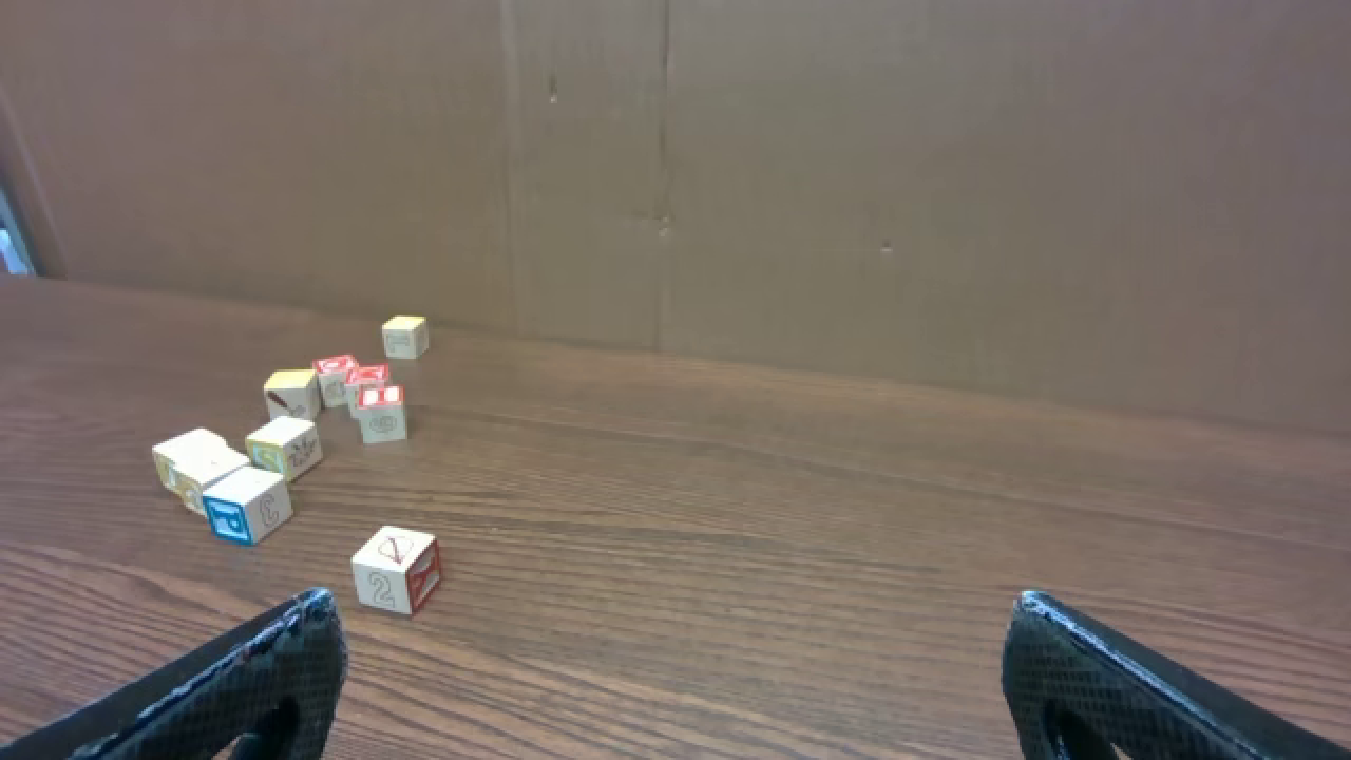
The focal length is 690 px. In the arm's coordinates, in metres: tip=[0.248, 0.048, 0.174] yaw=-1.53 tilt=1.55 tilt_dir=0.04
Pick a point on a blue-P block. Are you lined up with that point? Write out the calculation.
Blue-P block: pixel (226, 518)
Where the gripper would land, going straight down: below the image
Gap right in the image ~ -0.247 m
Gap up in the image ~ 0.237 m
Image right, in the arm's axes = (cos(yaw), sin(yaw)) = (cos(-1.53), sin(-1.53)) = (0.041, -0.999)
Image up, in the arm's axes = (-sin(yaw), cos(yaw)) = (0.999, 0.041)
Move = gap right * image right + gap up * image up = -0.247 * (0.041, -0.999) + 0.237 * (0.999, 0.041) = (0.227, 0.256) m
Goal = tip + move = (0.248, 0.048) + (0.227, 0.256) = (0.475, 0.304) m
Distance to move = sqrt(0.227**2 + 0.256**2) = 0.342 m
Lined up (within 0.02 m)? 0.342 >= 0.02, so no
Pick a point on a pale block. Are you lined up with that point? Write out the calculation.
Pale block: pixel (395, 562)
Where the gripper would land, going straight down: below the image
Gap right in the image ~ -0.131 m
Gap up in the image ~ 0.191 m
Image right, in the arm's axes = (cos(yaw), sin(yaw)) = (cos(-1.53), sin(-1.53)) = (0.041, -0.999)
Image up, in the arm's axes = (-sin(yaw), cos(yaw)) = (0.999, 0.041)
Move = gap right * image right + gap up * image up = -0.131 * (0.041, -0.999) + 0.191 * (0.999, 0.041) = (0.185, 0.139) m
Goal = tip + move = (0.248, 0.048) + (0.185, 0.139) = (0.433, 0.187) m
Distance to move = sqrt(0.185**2 + 0.139**2) = 0.231 m
Lined up (within 0.02 m)? 0.231 >= 0.02, so no
